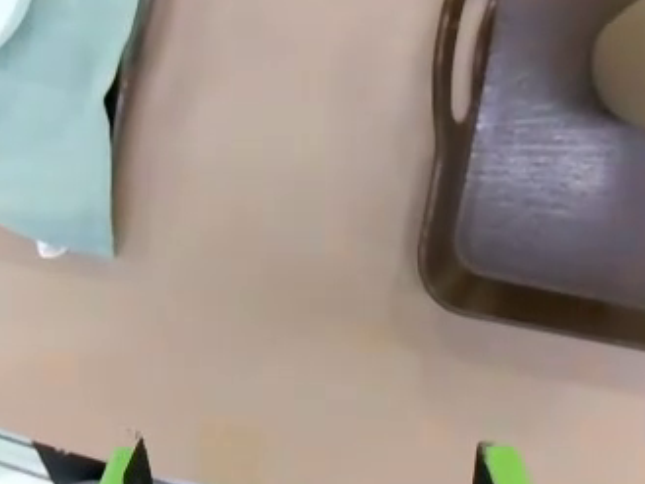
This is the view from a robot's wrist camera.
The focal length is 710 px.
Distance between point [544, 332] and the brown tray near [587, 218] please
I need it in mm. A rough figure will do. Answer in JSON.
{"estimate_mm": 72}
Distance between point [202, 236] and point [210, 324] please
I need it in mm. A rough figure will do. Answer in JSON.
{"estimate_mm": 54}
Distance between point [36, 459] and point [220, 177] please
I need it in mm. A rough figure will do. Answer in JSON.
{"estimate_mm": 376}
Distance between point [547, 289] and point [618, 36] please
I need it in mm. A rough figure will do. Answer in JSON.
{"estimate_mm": 152}
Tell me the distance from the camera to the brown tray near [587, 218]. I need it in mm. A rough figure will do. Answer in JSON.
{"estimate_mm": 391}
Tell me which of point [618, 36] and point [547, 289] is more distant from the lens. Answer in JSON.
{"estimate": "point [547, 289]"}
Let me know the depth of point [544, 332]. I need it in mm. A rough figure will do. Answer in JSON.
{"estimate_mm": 407}
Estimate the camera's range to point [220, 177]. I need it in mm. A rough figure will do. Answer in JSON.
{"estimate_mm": 408}
